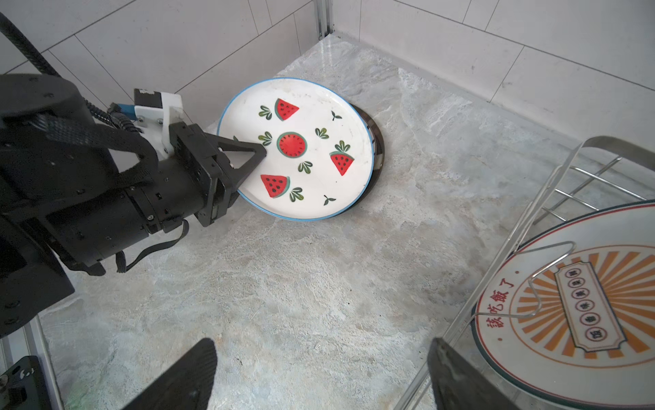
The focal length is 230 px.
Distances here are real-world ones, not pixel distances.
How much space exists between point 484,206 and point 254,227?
0.33 m

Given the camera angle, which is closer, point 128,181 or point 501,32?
point 128,181

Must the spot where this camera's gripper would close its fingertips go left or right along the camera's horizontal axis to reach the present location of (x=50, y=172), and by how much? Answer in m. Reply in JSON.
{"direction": "left", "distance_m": 0.162}

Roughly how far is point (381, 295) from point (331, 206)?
121 mm

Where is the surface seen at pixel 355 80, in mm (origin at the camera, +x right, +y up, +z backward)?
(78, 257, -451)

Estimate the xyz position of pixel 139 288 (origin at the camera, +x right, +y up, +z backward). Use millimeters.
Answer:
(-252, -90, -329)

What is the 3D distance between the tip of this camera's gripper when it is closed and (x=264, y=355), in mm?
216

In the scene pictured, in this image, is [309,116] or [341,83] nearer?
[309,116]

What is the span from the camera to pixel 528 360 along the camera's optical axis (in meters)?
0.18

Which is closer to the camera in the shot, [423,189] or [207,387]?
[207,387]

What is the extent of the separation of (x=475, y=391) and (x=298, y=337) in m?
0.24

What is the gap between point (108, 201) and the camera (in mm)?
182

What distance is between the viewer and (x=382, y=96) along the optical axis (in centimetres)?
42.5

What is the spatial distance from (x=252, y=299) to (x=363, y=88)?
1.312ft

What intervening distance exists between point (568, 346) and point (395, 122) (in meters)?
0.34

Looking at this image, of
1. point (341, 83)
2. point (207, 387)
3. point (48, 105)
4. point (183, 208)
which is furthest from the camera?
point (341, 83)

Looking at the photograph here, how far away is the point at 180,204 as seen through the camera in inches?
8.59

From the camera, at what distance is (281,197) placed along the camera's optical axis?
0.29m

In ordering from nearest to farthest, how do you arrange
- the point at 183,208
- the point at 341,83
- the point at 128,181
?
the point at 128,181 → the point at 183,208 → the point at 341,83

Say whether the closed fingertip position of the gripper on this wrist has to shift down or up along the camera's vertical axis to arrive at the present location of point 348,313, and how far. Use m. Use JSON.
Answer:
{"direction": "down", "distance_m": 0.056}

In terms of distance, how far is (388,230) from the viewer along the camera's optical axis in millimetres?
319

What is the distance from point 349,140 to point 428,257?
18.7 centimetres

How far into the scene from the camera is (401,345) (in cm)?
26.2

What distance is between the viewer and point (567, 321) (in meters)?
0.18

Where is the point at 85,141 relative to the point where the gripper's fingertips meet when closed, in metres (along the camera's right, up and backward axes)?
(-0.144, 0.098, -0.050)

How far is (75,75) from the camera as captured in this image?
0.34 metres

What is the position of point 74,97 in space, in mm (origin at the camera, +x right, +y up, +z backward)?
(-145, 70, -139)
